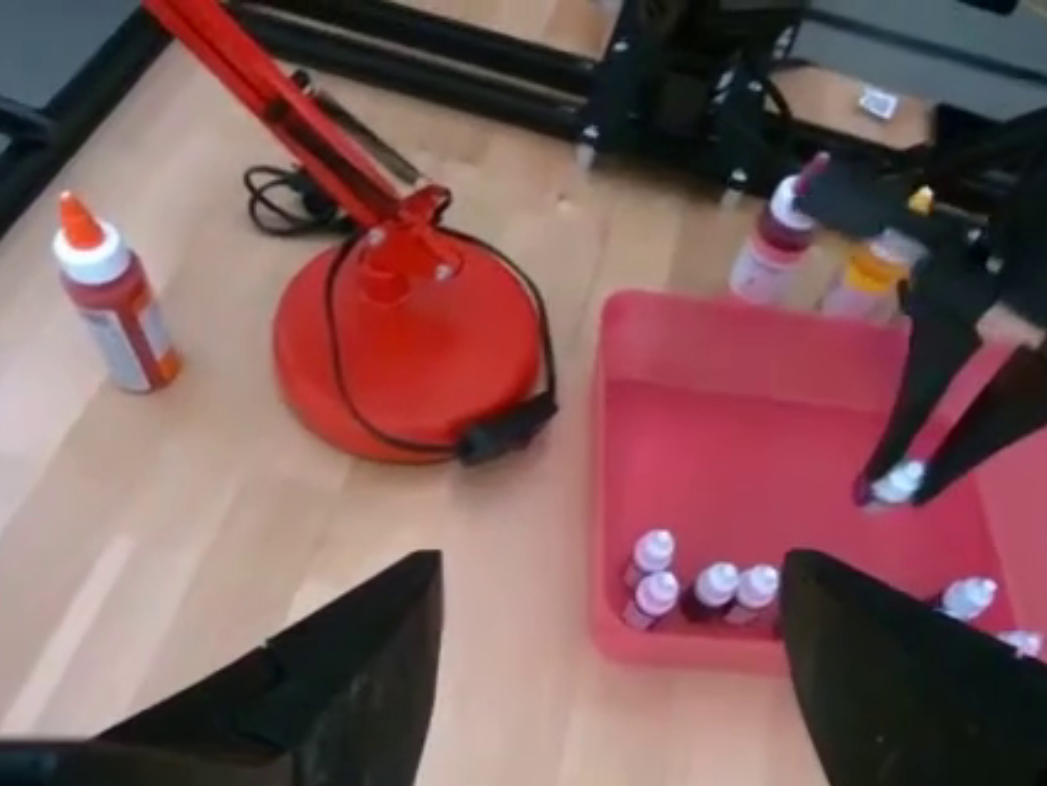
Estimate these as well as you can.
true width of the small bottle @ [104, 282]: 1.3 inches
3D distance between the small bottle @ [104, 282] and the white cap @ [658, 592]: 11.3 inches
